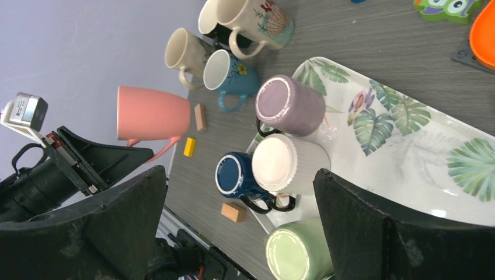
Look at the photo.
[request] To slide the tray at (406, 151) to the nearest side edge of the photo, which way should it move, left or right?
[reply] right
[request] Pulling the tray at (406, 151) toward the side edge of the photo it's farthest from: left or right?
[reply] left
